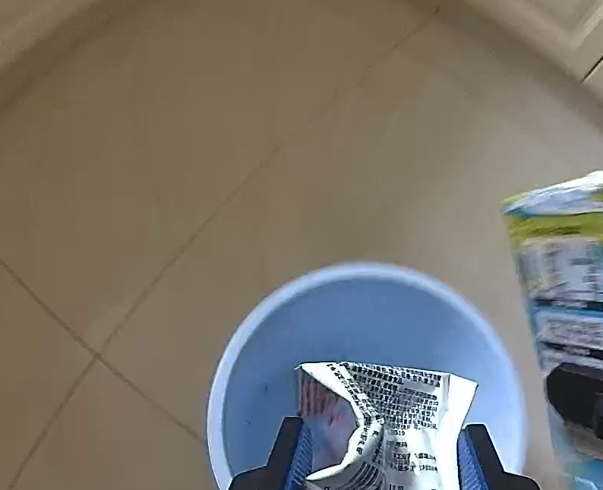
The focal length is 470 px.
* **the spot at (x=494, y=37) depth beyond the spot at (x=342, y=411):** 78.3 centimetres
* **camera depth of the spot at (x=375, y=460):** 12.0 centimetres
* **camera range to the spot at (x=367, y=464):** 11.9 centimetres
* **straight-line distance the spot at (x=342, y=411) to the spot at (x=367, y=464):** 1.7 centimetres
